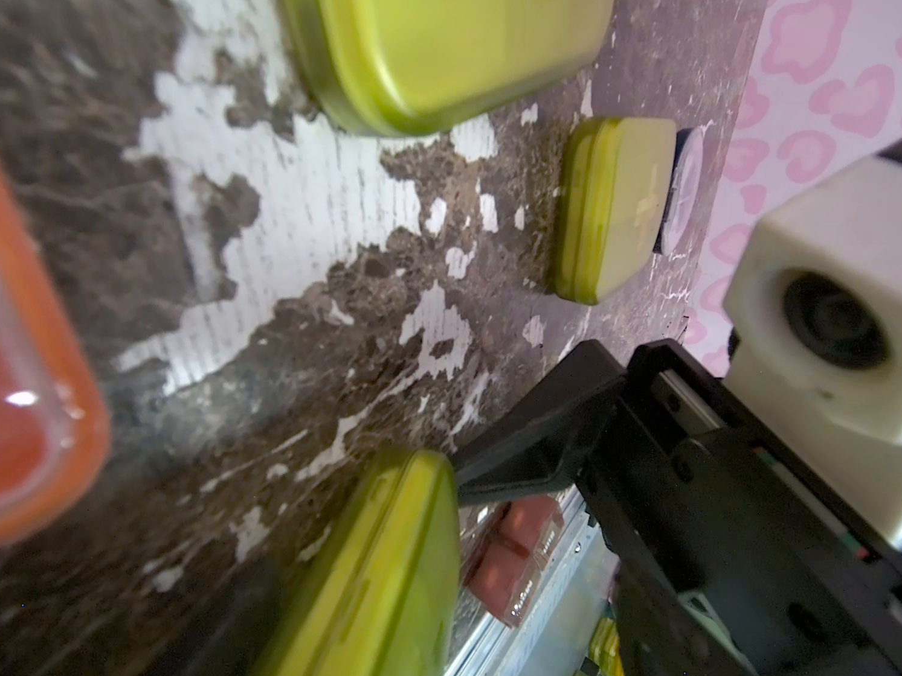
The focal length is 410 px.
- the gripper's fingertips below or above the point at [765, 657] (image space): above
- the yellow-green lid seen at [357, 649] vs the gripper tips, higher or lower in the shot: lower
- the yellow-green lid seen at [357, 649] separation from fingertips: 31mm
